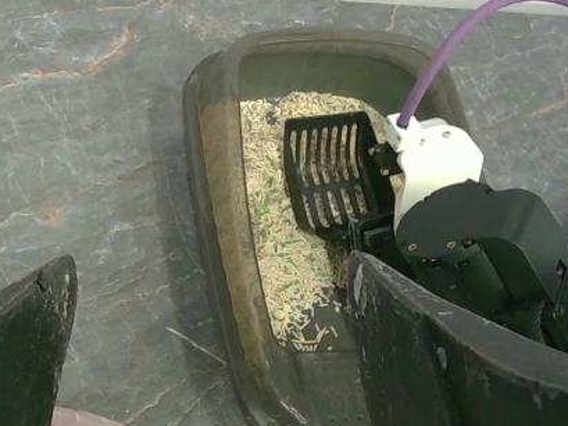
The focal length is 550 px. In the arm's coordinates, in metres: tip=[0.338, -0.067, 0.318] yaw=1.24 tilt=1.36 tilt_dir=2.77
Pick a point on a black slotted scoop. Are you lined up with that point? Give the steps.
Black slotted scoop: at (338, 185)
Going straight down, the gripper lands at: (132, 408)
Error right in the picture ≈ 0.178 m
Error up in the picture ≈ 0.200 m
Picture right, in the arm's axes = (cos(yaw), sin(yaw)) = (cos(1.24), sin(1.24)) = (0.325, 0.946)
Picture up, in the arm's axes = (-sin(yaw), cos(yaw)) = (-0.946, 0.325)
Move = error right × picture right + error up × picture up = 0.178 × (0.325, 0.946) + 0.200 × (-0.946, 0.325) = (-0.131, 0.233) m
Goal = tip + move = (0.338, -0.067) + (-0.131, 0.233) = (0.207, 0.166) m
Distance to move = √((-0.131)² + 0.233²) = 0.267 m
Lined up (within 0.02 m)? 0.267 ≥ 0.02, so no
